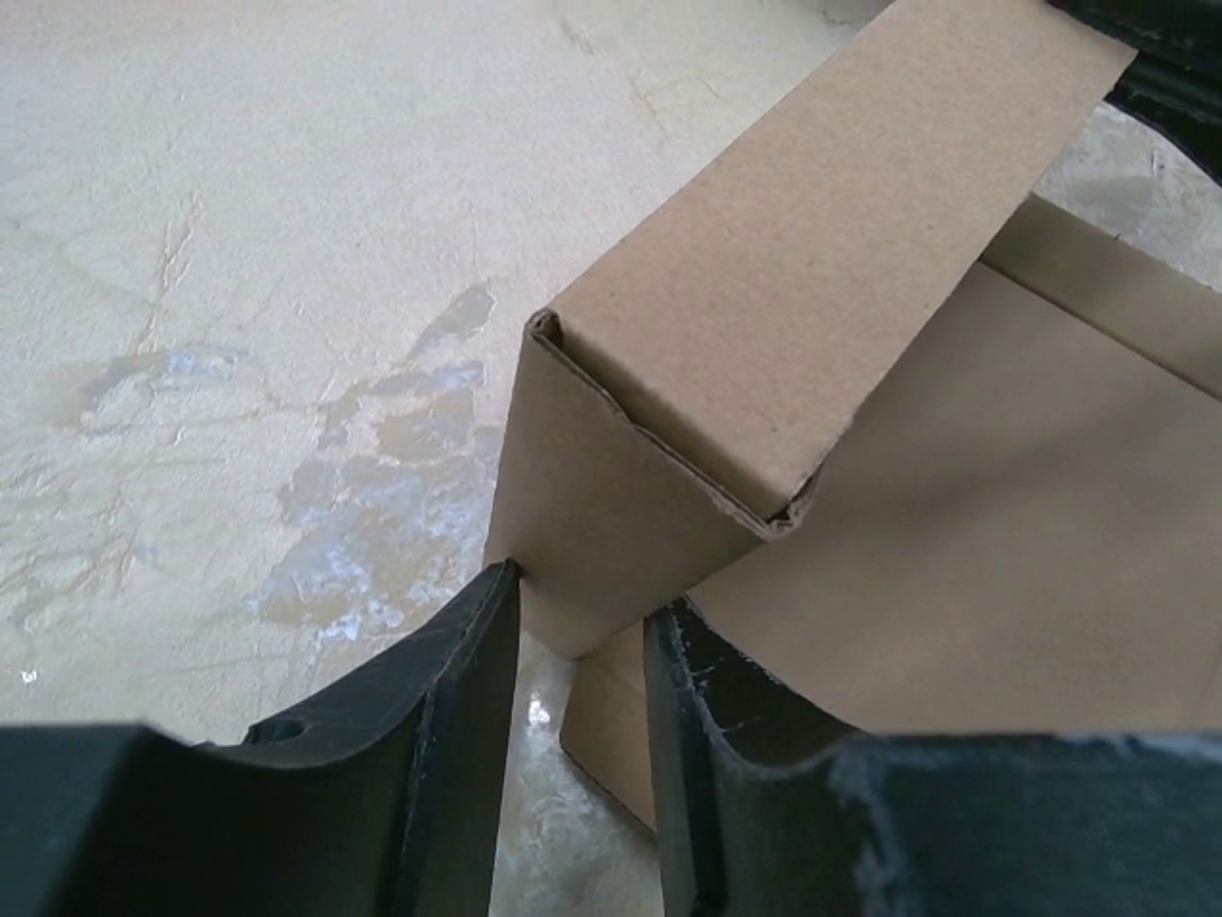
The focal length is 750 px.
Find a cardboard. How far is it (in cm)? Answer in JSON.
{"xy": [694, 377], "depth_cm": 8.2}
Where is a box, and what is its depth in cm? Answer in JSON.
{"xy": [999, 564], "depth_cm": 20.9}
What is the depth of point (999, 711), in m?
0.192
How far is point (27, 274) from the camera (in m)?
0.222
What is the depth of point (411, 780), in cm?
6.8
